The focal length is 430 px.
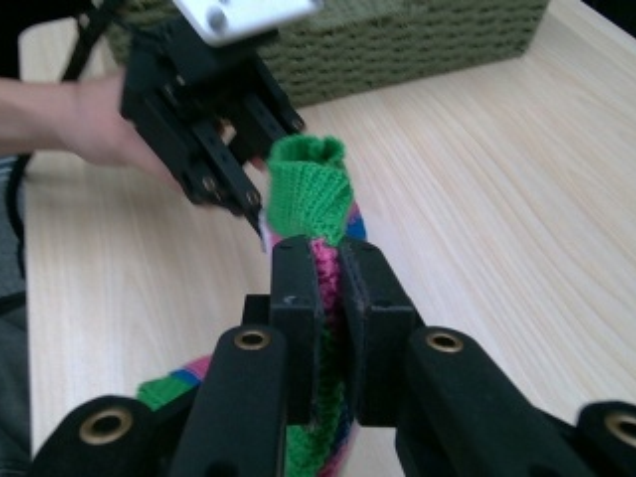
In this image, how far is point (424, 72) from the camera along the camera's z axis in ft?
1.360

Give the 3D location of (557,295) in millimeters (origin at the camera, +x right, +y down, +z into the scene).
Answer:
(157, 38, 299)

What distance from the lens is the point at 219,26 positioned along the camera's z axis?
0.173m

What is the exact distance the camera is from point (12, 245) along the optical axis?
1.051m

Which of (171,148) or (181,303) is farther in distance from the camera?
(181,303)

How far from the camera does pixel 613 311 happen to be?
0.965 ft

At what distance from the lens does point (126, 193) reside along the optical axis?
0.333m

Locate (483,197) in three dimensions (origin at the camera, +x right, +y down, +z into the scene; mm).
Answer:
(126, -31, 343)

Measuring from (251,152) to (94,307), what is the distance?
15.4 cm

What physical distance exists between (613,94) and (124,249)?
442 mm

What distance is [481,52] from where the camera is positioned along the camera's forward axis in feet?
1.382

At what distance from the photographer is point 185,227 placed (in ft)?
1.044

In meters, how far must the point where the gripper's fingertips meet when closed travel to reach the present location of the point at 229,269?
0.197

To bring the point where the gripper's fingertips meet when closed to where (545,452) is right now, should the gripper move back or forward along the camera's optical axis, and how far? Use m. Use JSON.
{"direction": "back", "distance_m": 0.063}

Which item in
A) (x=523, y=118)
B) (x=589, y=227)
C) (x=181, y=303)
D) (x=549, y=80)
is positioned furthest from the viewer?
(x=549, y=80)

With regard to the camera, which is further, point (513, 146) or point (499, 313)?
point (513, 146)

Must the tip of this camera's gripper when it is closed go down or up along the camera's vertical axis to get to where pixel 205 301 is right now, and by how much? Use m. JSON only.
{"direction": "down", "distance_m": 0.034}

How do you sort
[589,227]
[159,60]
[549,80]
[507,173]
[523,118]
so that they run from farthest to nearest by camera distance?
[549,80] > [523,118] > [507,173] > [589,227] > [159,60]

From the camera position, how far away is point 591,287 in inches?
11.94

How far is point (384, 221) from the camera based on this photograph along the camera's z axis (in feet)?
1.076

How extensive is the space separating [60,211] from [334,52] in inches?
10.14

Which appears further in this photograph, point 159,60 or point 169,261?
point 169,261

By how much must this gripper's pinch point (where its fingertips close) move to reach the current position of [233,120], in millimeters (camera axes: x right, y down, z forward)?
(-44, -72, 117)

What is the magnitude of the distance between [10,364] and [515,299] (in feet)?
1.363

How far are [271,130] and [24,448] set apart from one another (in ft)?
1.052

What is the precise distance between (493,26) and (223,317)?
350 millimetres

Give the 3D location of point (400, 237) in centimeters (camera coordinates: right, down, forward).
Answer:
(5.9, -0.1, 32.0)
